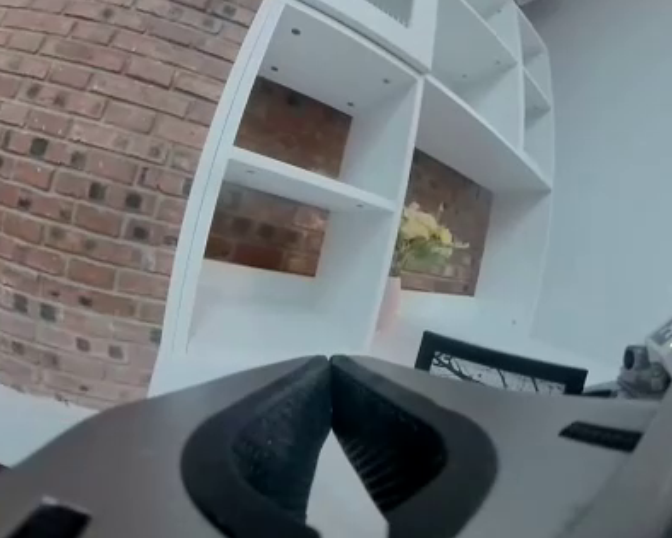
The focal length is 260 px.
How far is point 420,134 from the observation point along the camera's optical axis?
1.940ft

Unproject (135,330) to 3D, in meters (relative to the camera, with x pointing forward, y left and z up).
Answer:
(0.508, 0.457, -0.158)

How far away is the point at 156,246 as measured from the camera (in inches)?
19.50

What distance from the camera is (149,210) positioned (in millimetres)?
471

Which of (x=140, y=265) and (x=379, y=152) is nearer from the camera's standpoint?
(x=379, y=152)

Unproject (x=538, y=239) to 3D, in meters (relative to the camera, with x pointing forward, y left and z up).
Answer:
(0.750, -0.692, 0.075)

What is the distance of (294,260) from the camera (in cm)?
65.3

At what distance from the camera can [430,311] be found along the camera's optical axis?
32.09 inches

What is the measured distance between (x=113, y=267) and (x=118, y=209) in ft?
0.418

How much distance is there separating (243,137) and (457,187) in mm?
801

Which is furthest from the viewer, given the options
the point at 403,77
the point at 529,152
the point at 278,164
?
the point at 529,152

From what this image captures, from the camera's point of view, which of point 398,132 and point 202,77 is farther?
point 202,77

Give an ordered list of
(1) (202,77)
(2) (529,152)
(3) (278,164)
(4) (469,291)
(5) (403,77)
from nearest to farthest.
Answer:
(3) (278,164) < (5) (403,77) < (1) (202,77) < (2) (529,152) < (4) (469,291)

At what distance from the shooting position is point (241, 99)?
0.813 feet

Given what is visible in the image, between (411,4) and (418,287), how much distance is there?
0.818 m

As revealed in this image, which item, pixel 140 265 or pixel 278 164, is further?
pixel 140 265

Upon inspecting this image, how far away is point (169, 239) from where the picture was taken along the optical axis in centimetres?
50.6

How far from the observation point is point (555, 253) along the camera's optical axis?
0.730 m

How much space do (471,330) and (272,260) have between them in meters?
0.625

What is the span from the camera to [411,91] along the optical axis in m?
0.370

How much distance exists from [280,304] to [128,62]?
0.649 metres

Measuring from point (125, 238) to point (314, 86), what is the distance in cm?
52.3

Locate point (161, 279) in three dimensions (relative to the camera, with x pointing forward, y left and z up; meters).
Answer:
(0.516, 0.390, -0.035)
